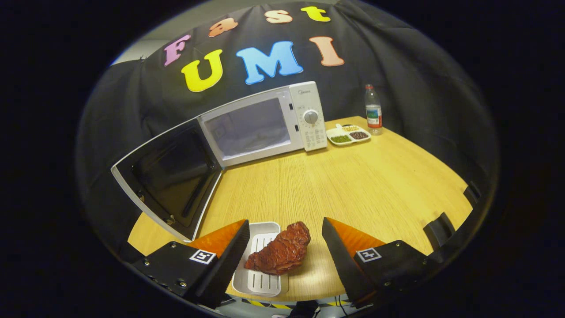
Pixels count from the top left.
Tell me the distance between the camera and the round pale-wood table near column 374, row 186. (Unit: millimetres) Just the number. 266
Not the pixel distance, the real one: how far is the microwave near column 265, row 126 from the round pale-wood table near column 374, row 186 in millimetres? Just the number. 380
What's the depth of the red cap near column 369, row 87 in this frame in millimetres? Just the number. 363
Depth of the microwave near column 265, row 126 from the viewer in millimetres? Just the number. 461
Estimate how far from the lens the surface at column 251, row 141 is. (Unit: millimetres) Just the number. 503
